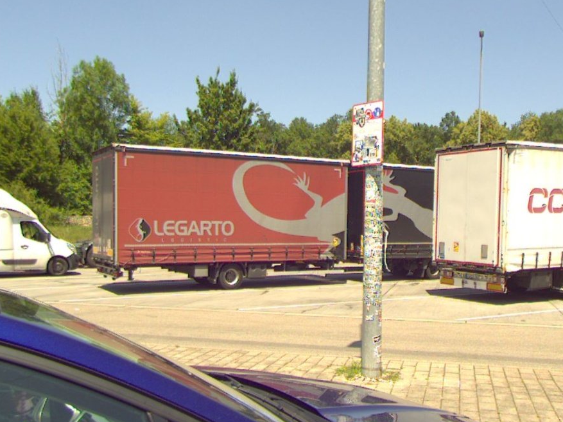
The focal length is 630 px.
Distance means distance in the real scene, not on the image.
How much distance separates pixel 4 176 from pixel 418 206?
2565 cm

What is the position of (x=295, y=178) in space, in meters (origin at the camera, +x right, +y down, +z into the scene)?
(0.46, -0.98, 20.26)

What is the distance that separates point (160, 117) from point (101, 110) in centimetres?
625

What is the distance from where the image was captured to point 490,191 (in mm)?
16056

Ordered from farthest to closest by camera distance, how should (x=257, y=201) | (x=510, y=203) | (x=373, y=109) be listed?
(x=257, y=201) > (x=510, y=203) > (x=373, y=109)

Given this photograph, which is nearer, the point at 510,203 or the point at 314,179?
the point at 510,203

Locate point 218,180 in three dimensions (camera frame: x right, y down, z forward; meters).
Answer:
(-1.88, -0.85, 18.90)

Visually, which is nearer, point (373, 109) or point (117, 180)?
point (373, 109)

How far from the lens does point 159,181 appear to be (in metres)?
18.0

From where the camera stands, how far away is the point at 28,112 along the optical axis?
37994 mm

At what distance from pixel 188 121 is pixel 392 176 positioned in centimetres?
2801

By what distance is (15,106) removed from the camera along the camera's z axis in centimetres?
3842

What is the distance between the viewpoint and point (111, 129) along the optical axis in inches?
1616

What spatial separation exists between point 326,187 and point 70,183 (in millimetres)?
24984

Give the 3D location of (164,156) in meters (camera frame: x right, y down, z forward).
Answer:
(-3.33, -1.45, 18.10)

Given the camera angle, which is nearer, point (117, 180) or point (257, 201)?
point (117, 180)

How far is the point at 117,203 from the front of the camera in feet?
57.1

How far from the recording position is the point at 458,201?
55.5ft

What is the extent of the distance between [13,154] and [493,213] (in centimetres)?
3001

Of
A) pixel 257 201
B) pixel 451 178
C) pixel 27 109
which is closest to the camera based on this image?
pixel 451 178

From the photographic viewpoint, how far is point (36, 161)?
37181 mm

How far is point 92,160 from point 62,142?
28272 millimetres

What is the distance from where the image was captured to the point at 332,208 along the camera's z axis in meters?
20.9
